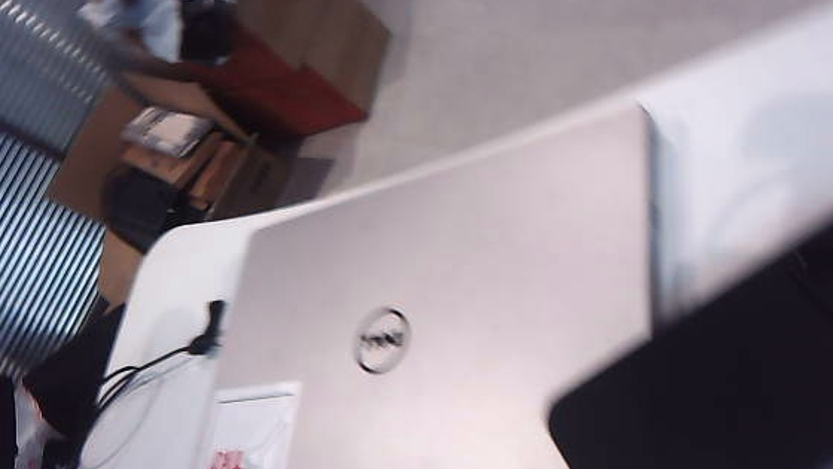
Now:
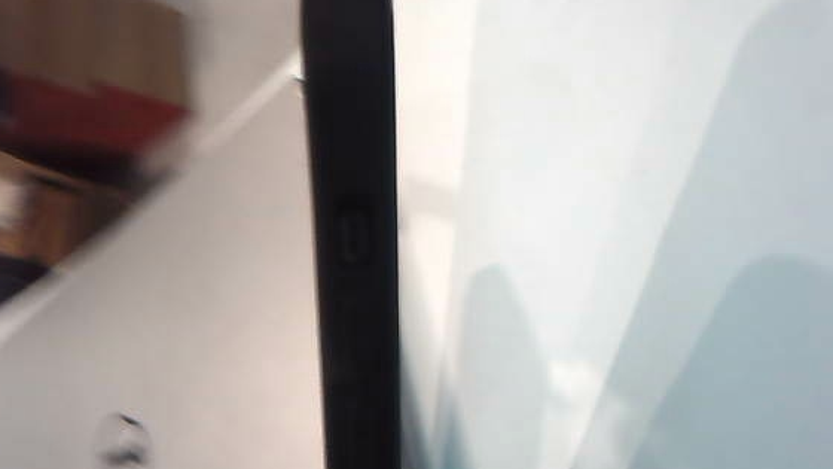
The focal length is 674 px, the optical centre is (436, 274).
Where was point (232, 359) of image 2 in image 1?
[514, 291]
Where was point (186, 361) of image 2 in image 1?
[467, 282]
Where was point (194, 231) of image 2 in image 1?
[504, 192]
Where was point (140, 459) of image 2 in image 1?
[397, 344]
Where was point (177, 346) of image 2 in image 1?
[462, 270]
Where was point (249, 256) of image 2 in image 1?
[554, 221]
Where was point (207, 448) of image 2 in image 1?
[469, 350]
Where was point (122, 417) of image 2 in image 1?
[388, 310]
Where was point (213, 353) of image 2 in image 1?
[496, 283]
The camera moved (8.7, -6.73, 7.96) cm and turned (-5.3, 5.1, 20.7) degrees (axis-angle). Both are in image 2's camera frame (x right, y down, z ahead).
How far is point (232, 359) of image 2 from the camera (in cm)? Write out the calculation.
Match in image 1: (514, 291)
Lens distortion: small
Corrected for the turn = (514, 291) rotated by (5.3, -5.1, -20.7) degrees = (445, 212)
Disparity in x = 445 - 232 = 213 px
Pixels from centre = 445 - 436 = 9 px
Depth = (focal length * move right - pixels from centre * move ahead) / disparity = (674 * 8.7 - 9 * 7.96) / 213 = (5863.8 - 71.64) / 213 = 5792.16 / 213 = 27.2 cm
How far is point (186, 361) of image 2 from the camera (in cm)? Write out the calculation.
Match in image 1: (467, 282)
Lens distortion: small
Corrected for the turn = (467, 282) rotated by (5.3, -5.1, -20.7) degrees = (398, 220)
Disparity in x = 398 - 186 = 212 px
Pixels from centre = 398 - 436 = -38 px
Depth = (focal length * move right - pixels from centre * move ahead) / disparity = (674 * 8.7 - (-38) * 7.96) / 212 = (5863.8 - (-302.48)) / 212 = 6166.28 / 212 = 29.1 cm
